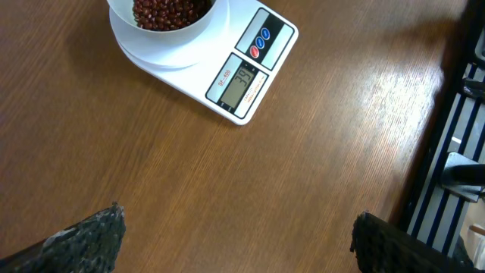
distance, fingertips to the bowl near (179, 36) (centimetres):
22
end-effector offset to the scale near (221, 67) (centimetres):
3 left, 1 up and 24 forward
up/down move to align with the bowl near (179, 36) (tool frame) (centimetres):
5 up
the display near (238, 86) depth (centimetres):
31
